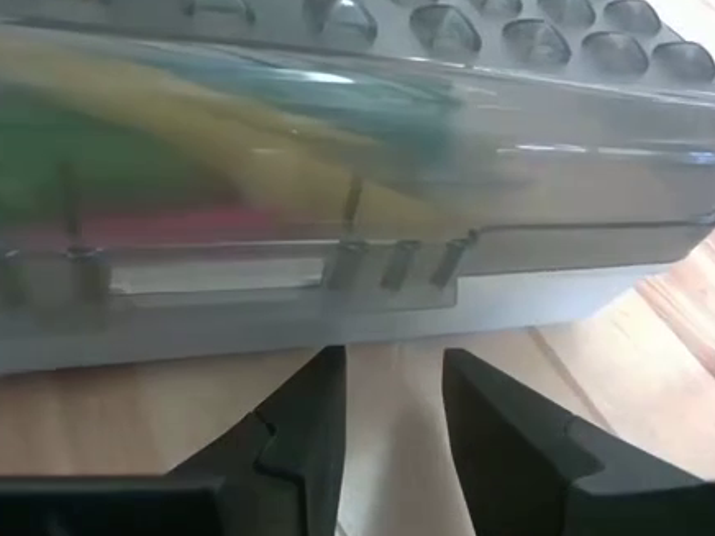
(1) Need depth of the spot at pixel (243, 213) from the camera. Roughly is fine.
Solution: Roughly 8 centimeters.
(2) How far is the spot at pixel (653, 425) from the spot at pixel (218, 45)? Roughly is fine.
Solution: About 12 centimeters, straight-line.
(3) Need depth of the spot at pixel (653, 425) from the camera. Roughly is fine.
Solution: Maybe 12 centimeters.
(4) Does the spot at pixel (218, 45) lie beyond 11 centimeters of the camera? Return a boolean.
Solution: False
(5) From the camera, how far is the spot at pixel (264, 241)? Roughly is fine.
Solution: Somewhere near 9 centimeters.
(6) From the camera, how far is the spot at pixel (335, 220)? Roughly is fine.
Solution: It's roughly 9 centimeters from the lens.
